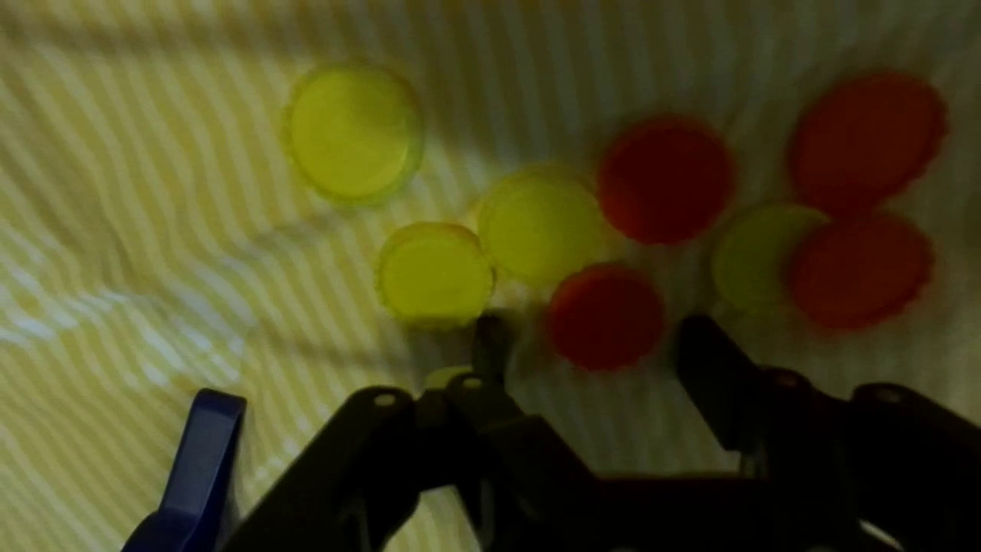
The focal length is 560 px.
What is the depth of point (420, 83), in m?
0.127
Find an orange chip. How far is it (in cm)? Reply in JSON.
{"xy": [874, 127], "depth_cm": 12.4}
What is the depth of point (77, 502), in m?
0.192
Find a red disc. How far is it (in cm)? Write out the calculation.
Position in the image: (604, 323)
Opposite edges: (552, 344), (656, 292)
Apparent span = √((656 - 552)² + (344 - 292)²) = 116 px
Real span ≈ 3.0 cm
Depth = focal length × real span / apparent span = 560 × 3.0 / 116 = 14.5 cm
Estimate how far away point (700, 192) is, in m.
0.132
